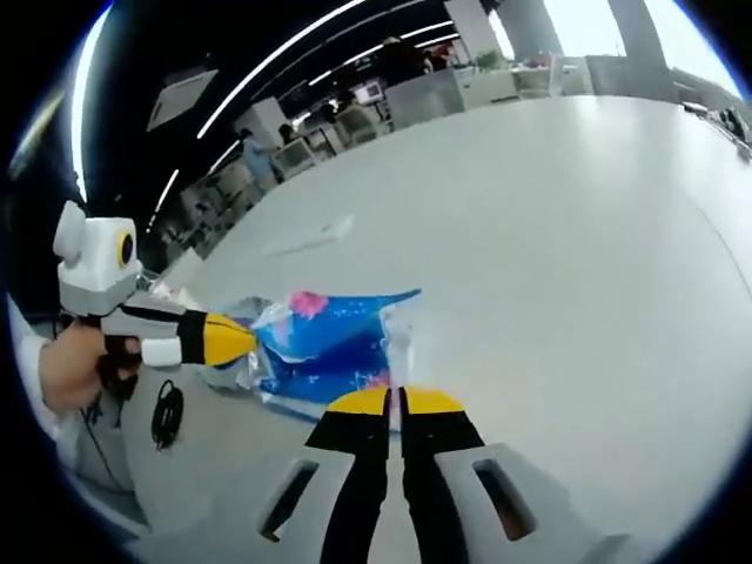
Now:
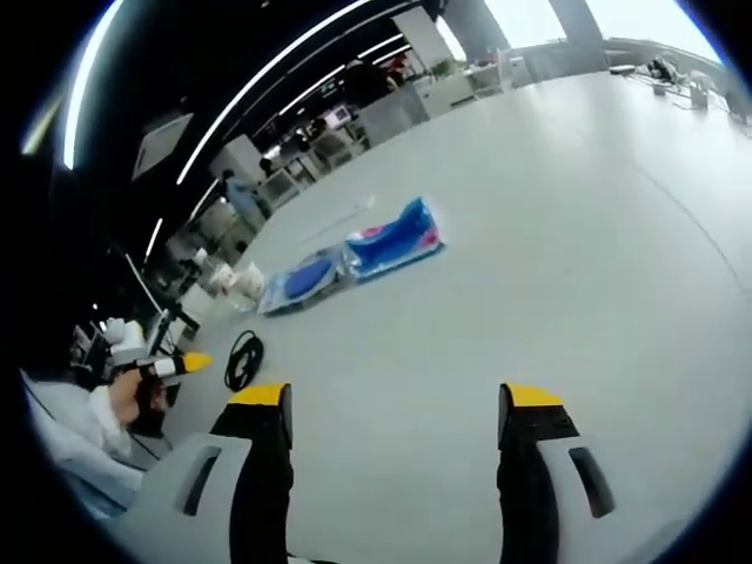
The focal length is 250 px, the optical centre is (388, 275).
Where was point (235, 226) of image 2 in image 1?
[248, 188]
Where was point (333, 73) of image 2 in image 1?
[374, 49]
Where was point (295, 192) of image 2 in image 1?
[310, 164]
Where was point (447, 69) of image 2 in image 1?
[492, 63]
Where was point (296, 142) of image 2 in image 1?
[324, 112]
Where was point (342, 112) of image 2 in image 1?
[375, 88]
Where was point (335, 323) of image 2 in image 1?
[235, 452]
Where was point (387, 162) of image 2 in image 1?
[393, 160]
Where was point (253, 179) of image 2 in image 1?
[273, 143]
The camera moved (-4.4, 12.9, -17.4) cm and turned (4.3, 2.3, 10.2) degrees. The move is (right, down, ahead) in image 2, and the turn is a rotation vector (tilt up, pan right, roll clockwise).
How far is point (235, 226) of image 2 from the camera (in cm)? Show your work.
Same point in image 1: (248, 188)
Lens distortion: too large to triangulate
Depth by eye ≈ 408.3 cm
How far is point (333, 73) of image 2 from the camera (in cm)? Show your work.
Same point in image 1: (374, 49)
Lens distortion: too large to triangulate
Depth by eye ≈ 414.7 cm
